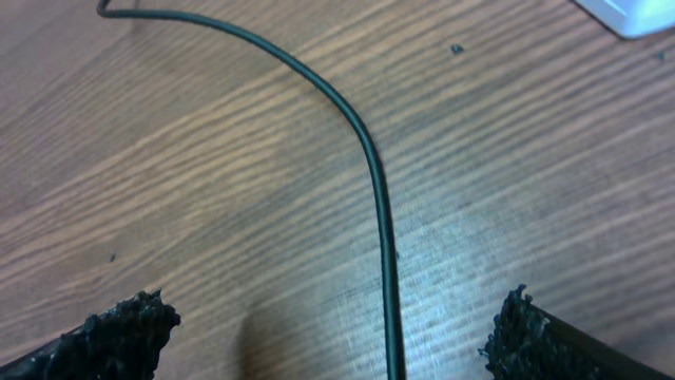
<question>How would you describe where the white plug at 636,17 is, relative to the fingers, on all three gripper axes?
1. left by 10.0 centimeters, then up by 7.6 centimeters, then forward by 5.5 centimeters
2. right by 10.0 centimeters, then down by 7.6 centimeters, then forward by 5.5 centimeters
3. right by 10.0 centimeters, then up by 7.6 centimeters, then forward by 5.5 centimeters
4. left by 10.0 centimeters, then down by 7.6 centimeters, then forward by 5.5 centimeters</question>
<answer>3</answer>
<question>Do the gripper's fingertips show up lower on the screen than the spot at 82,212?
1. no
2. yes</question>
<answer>2</answer>
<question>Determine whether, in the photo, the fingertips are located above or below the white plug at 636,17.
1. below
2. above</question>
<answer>1</answer>
